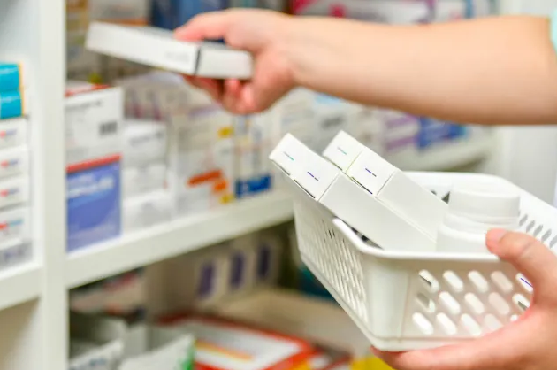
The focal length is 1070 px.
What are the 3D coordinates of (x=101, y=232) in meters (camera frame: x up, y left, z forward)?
(-0.06, 0.22, 1.30)

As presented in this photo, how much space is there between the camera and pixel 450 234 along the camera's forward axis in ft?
2.71

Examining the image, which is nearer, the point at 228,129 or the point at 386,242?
the point at 386,242

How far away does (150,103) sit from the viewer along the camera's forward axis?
4.66ft

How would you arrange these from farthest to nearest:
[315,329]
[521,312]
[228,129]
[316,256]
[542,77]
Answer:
[315,329], [228,129], [542,77], [316,256], [521,312]

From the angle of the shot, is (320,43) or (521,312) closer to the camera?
(521,312)

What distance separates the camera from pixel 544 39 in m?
1.24

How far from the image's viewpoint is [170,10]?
5.31 ft

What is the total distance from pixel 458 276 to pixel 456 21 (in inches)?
22.9

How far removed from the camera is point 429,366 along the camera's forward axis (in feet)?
2.62

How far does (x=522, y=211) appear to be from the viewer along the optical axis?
102cm

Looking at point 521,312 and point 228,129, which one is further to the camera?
point 228,129

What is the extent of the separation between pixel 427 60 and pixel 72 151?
436 millimetres

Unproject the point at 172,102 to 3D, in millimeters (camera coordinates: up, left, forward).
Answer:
(109, 140, 1416)

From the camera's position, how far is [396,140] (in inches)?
71.5

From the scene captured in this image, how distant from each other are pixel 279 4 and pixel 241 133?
36cm

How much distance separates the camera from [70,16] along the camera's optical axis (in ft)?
4.62

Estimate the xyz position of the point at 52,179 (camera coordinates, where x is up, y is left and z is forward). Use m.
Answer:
(0.01, 0.25, 1.20)

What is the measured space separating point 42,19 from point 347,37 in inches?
15.0

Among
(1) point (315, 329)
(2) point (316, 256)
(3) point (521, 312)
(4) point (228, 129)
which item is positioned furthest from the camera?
(1) point (315, 329)

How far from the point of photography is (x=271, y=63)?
4.43 ft

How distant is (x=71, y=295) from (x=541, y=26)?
0.84m

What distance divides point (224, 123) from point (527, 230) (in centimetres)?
57
